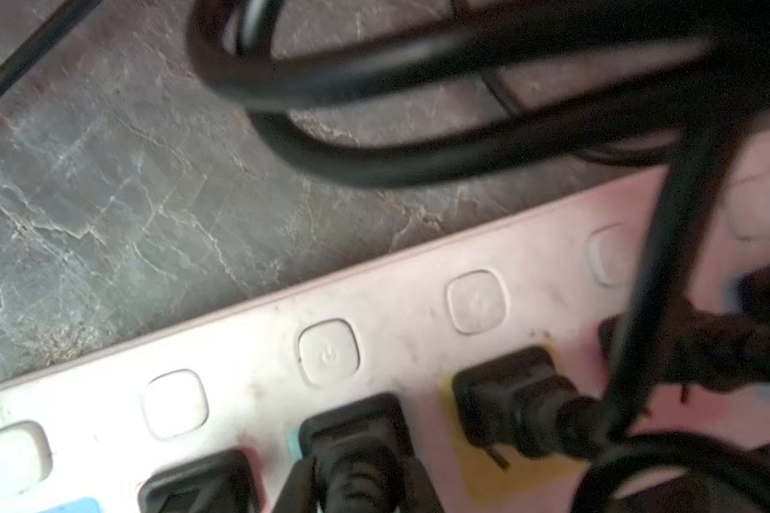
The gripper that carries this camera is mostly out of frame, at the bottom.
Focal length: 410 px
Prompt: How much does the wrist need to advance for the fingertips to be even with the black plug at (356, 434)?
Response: About 5 millimeters.

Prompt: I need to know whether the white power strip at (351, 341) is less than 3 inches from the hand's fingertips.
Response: Yes.

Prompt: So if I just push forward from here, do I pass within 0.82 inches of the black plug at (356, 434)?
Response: Yes.

